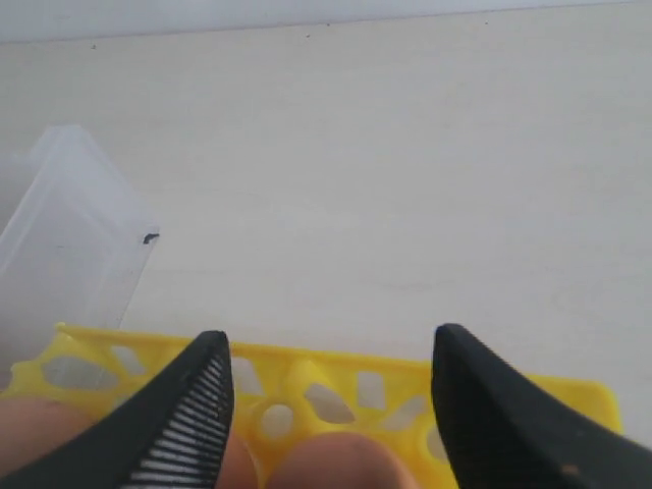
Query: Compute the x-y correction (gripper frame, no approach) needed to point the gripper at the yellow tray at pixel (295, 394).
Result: Shift 10mm to the left and 35mm down.
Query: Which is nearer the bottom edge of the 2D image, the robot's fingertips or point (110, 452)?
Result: Point (110, 452) is closer to the bottom edge than the robot's fingertips.
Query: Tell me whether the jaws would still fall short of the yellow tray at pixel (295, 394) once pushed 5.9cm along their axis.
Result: no
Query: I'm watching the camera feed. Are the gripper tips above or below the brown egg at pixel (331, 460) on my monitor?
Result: The gripper tips appear above the brown egg at pixel (331, 460) in the 2D image.
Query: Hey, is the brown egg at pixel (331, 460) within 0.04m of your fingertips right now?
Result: yes
